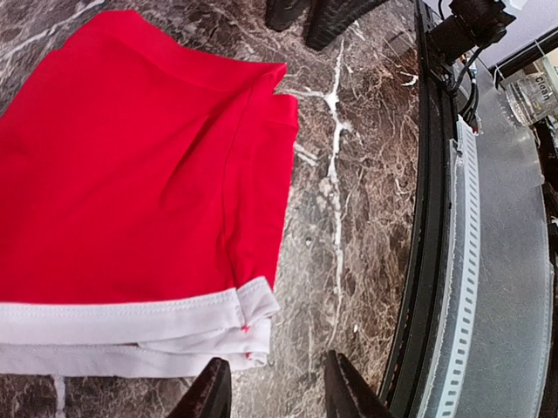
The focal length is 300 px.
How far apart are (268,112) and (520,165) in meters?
0.582

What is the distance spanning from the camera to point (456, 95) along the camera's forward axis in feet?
1.203

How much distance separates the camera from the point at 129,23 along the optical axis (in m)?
0.157

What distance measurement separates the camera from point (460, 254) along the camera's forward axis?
0.267 meters

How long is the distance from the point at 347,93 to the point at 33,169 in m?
0.251

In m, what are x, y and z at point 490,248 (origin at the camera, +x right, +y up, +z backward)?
(0.274, -0.048, -0.304)

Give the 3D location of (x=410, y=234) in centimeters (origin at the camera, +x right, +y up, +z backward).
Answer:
(12.1, -2.1, -24.2)

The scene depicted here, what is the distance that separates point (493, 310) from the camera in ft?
0.915

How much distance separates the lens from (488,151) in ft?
1.239

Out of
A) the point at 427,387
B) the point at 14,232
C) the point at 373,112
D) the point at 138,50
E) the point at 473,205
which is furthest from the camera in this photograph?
the point at 473,205

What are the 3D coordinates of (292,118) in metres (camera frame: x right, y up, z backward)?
(0.015, 0.063, -0.201)

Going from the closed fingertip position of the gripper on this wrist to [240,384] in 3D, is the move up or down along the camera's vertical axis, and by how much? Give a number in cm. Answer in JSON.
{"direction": "down", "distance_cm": 4.6}

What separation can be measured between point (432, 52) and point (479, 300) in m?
0.354

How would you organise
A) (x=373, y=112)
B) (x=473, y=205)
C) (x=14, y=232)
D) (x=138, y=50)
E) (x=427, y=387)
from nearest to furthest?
(x=14, y=232)
(x=138, y=50)
(x=427, y=387)
(x=373, y=112)
(x=473, y=205)

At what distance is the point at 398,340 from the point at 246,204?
16.1 centimetres

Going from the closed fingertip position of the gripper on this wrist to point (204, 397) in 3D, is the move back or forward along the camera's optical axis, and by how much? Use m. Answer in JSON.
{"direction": "back", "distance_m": 0.026}

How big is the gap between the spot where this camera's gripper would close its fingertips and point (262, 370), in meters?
0.079

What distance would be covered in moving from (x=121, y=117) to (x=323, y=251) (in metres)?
0.152

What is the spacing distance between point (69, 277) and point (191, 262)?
64 mm

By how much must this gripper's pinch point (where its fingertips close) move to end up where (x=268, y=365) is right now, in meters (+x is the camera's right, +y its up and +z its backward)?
(-0.005, -0.038, -0.069)

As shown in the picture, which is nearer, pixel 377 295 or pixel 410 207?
pixel 377 295

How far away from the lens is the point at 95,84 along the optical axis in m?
0.144

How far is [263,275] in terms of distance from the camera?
6.58 inches

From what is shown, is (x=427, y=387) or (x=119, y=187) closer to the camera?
(x=119, y=187)

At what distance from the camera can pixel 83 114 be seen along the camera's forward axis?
0.454ft

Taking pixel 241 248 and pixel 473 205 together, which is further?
pixel 473 205

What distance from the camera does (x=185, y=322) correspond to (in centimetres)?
13.8
